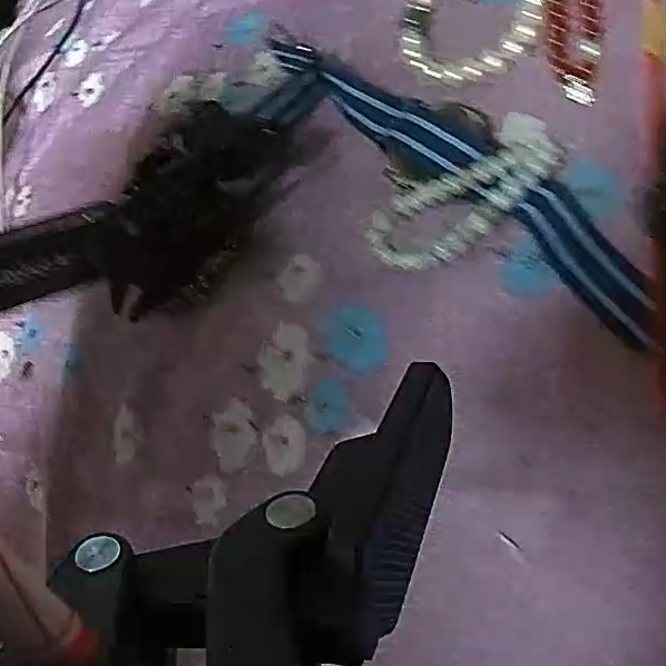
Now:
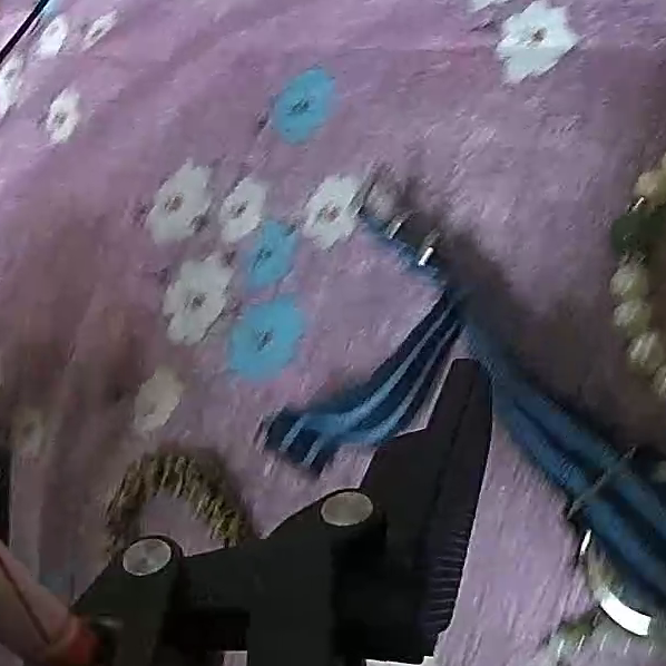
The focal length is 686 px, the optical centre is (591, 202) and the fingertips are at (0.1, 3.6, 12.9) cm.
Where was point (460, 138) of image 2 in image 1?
[330, 14]
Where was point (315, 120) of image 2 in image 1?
[252, 33]
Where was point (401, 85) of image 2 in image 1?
[298, 2]
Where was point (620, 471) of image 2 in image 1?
[405, 113]
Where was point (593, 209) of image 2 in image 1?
[396, 20]
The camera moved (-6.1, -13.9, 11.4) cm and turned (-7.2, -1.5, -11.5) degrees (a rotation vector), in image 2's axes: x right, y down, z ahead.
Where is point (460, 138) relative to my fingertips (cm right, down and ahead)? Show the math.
In image 1: (330, 14)
Lens distortion: too large to triangulate
Depth by eye ≈ 19.1 cm
Right of the camera = (x - centre x) · depth / focal length = (460 - 591) · 19.1 / 686 = -3.6 cm
Down from the camera = (y - centre y) · depth / focal length = (138 - 202) · 19.1 / 686 = -1.8 cm
From the fingertips = (right, down, depth) - fingertips = (-3.6, -1.8, 19.1) - (0.1, 3.6, 12.9) = (-3.7, -5.4, 6.2) cm
If I closed now, would that point be between the fingertips? no
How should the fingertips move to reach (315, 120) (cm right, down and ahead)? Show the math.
In image 1: (252, 33)
Lens distortion: too large to triangulate
Depth by eye ≈ 20.1 cm
Right of the camera ≈ -8.6 cm
Down from the camera ≈ -2.5 cm
From the fingertips = (right, down, depth) - fingertips = (-8.6, -2.5, 20.1) - (0.1, 3.6, 12.9) = (-8.7, -6.1, 7.2) cm
If I closed now, would that point be between the fingertips? no
